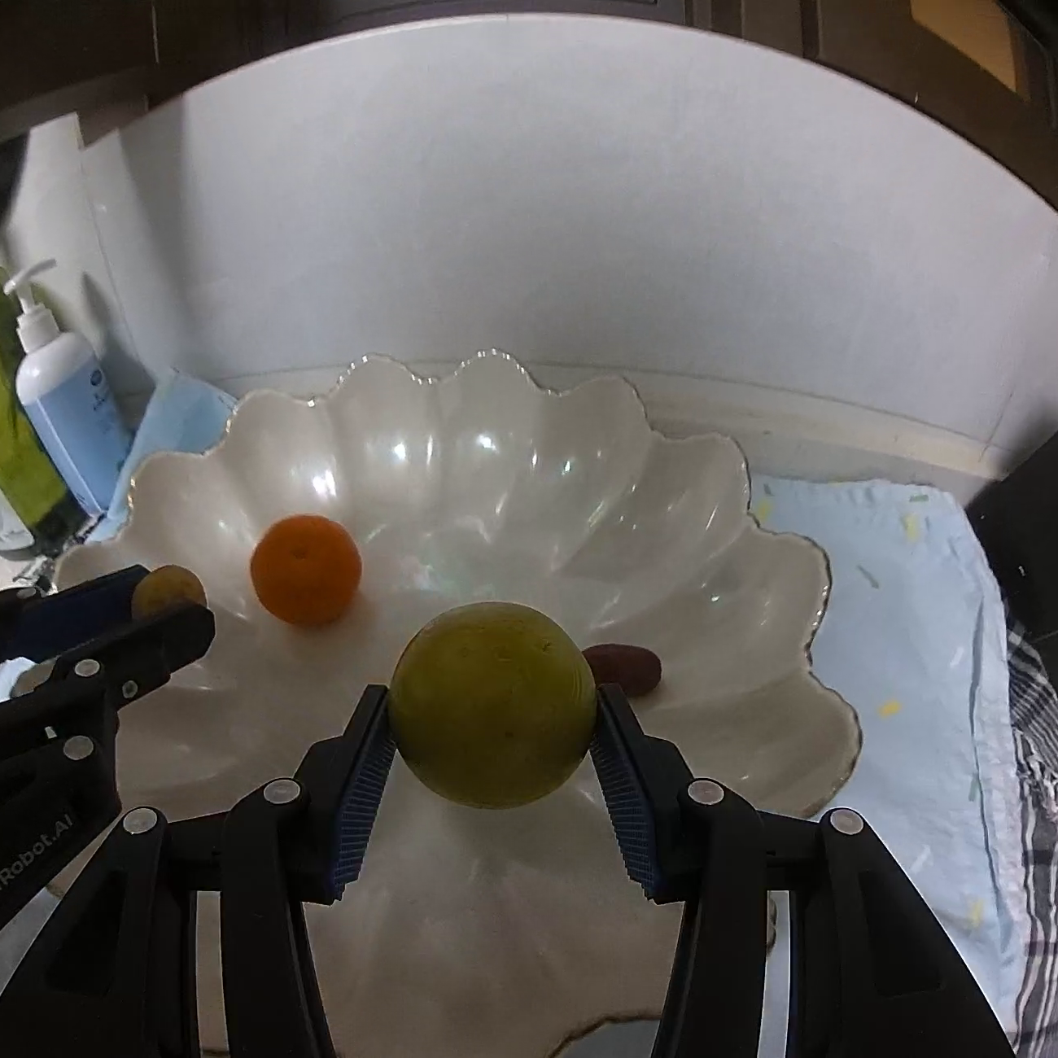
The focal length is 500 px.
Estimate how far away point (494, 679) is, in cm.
9.5
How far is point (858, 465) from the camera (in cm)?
24.2
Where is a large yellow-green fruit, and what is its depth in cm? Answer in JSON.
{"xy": [491, 692], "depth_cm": 9.4}
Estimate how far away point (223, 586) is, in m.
0.213
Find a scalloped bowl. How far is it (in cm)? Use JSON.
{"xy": [483, 934], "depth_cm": 11.5}
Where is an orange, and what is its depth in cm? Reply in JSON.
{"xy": [306, 567], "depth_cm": 18.8}
